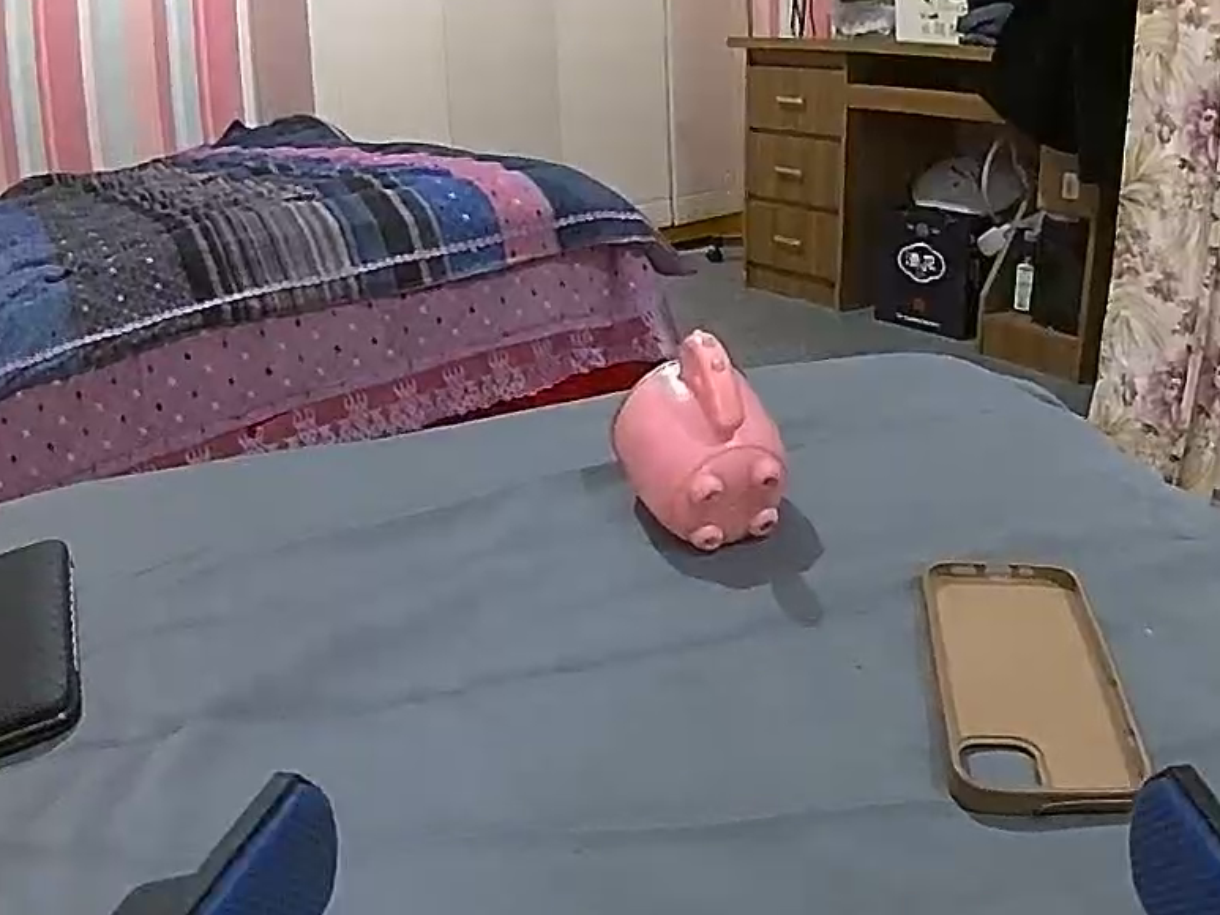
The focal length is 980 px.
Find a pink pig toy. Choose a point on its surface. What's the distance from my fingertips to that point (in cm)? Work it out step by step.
Where the fingertips would meet: at (725, 766), depth ~ 13.1 cm
Pink pig toy: at (701, 461), depth ~ 44.5 cm
Forward = object depth - fingertip depth = 44.5 - 13.1 = 31.4 cm
Right of the fingertips ~ -1.1 cm
Down from the fingertips ~ -5.8 cm
Distance = sqrt(forward**2 + right**2 + down**2) = sqrt(31.4**2 + (-1.1)**2 + (-5.8)**2) = 32.0 cm
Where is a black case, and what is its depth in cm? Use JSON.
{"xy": [0, 653], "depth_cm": 34.9}
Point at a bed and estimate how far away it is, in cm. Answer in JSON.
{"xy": [65, 328], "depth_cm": 96.6}
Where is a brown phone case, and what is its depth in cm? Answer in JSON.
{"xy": [1031, 687], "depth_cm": 36.9}
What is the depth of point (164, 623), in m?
0.40
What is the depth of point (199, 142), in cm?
260.9
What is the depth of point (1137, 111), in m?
1.18
